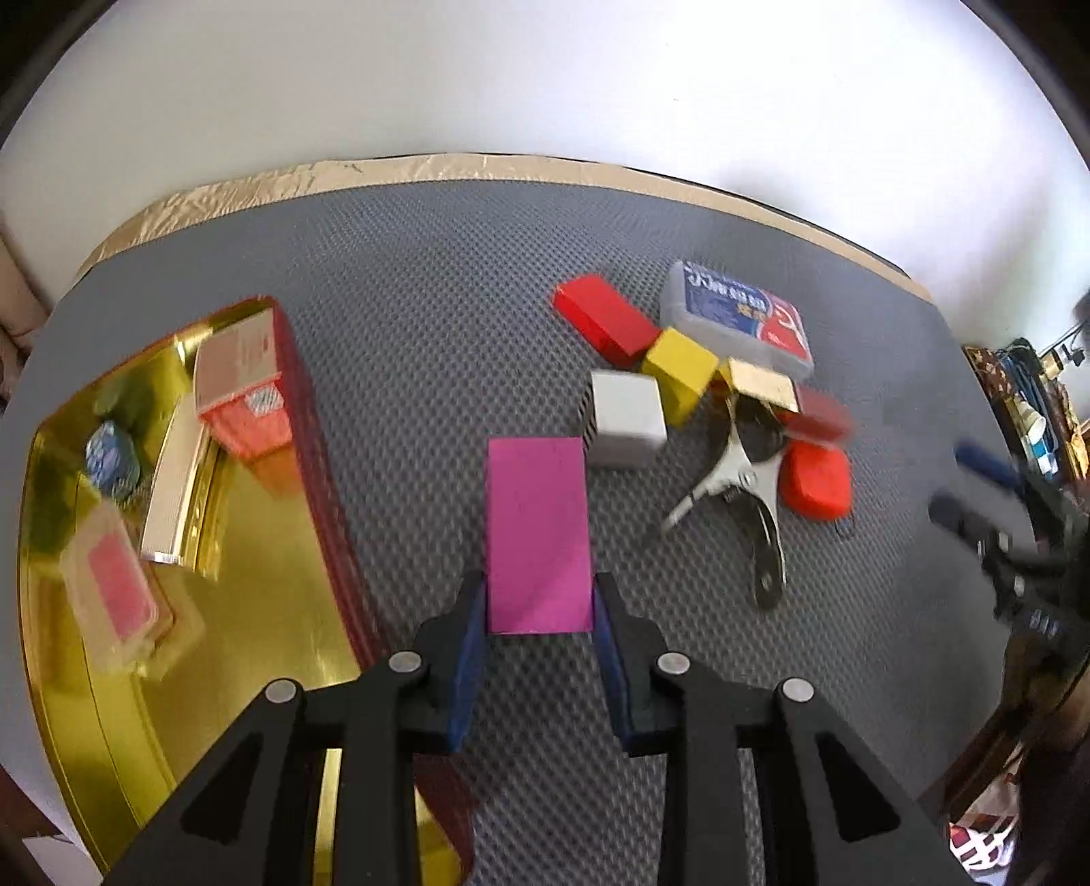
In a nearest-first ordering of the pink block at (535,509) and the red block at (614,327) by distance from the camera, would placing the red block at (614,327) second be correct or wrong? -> correct
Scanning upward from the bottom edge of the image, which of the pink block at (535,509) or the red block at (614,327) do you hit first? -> the pink block
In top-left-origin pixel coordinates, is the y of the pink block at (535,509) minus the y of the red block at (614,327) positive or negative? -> positive
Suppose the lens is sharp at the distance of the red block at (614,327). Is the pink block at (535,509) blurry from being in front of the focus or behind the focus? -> in front of the focus
